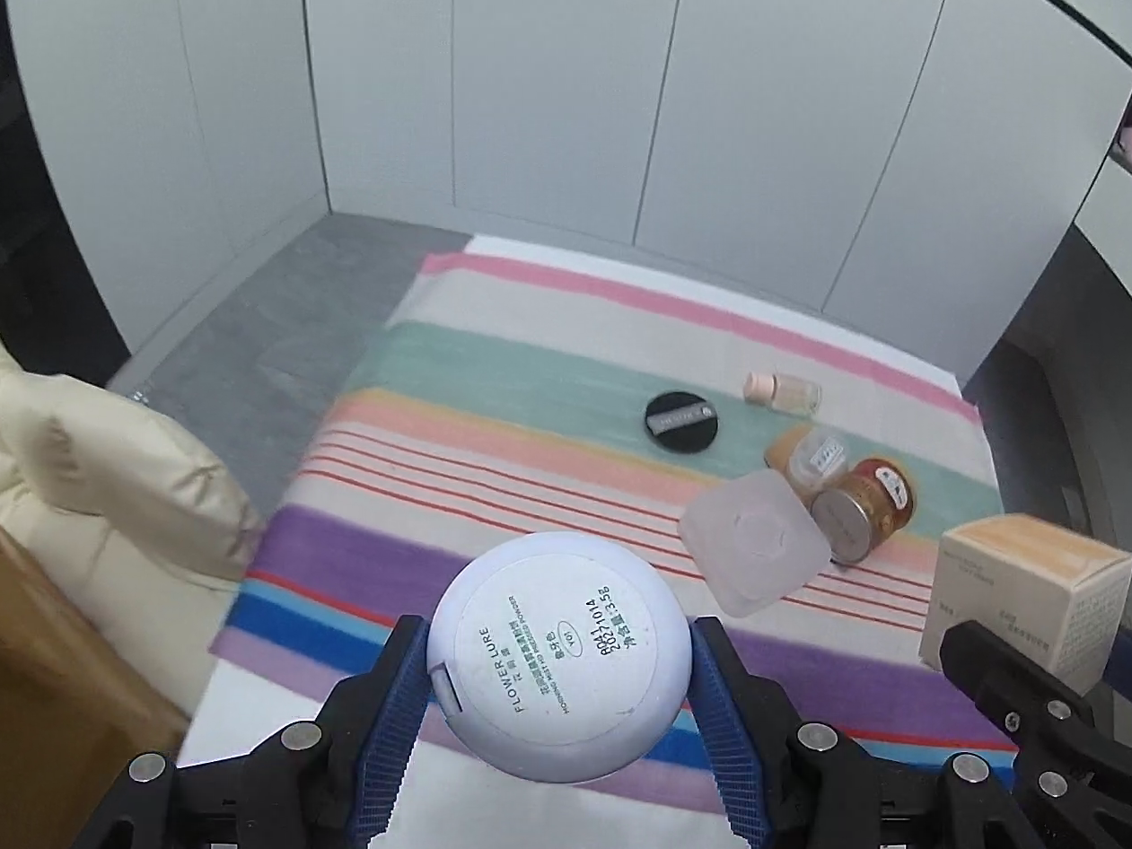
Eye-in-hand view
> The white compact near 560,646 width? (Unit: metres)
I'd estimate 0.055 metres.
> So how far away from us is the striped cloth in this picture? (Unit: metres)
That's 0.386 metres.
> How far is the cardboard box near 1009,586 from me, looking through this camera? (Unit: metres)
It's roughly 0.106 metres from the lens.
